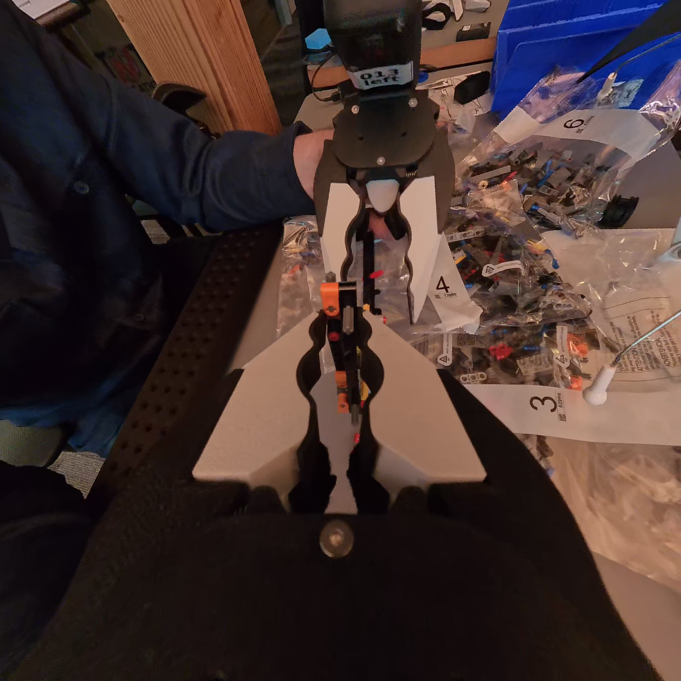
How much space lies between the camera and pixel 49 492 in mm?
257

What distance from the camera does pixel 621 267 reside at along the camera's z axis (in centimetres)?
28.4

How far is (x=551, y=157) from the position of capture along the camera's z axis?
0.355 meters

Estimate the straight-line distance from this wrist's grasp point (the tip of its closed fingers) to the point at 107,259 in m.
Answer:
0.387

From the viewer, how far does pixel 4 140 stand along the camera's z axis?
0.916 feet

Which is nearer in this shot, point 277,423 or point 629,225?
point 277,423

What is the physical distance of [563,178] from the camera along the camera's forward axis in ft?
1.115

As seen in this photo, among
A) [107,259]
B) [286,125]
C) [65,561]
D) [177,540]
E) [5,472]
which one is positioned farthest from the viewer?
[286,125]

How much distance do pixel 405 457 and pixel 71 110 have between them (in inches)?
19.10

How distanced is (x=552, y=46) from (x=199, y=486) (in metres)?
0.568

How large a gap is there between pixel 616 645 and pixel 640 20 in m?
0.781

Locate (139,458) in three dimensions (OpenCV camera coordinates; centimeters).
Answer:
(-20.1, 11.9, 28.6)

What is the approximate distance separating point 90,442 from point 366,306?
22.49 inches

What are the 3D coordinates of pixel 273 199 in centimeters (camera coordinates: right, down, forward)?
(-8.5, -18.0, 36.5)

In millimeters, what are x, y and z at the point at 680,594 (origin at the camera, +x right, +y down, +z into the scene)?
(220, 164, 185)

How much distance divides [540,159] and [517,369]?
11.22 inches

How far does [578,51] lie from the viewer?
0.350 m

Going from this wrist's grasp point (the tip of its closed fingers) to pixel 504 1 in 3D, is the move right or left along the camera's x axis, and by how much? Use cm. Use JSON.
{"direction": "right", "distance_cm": 33.5}

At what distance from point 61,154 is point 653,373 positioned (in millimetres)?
605

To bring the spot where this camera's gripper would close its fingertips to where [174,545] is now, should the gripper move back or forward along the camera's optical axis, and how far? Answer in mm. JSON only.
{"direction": "back", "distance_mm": 104}

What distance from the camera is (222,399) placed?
82 mm

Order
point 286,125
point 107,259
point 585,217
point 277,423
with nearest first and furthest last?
point 277,423 < point 585,217 < point 107,259 < point 286,125

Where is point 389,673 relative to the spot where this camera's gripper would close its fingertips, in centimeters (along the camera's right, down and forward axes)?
(0.6, 5.8, -11.6)

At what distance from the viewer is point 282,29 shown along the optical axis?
10.583 feet

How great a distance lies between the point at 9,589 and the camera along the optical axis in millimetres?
187

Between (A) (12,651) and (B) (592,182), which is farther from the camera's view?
(B) (592,182)

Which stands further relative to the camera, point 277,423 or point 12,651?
point 12,651
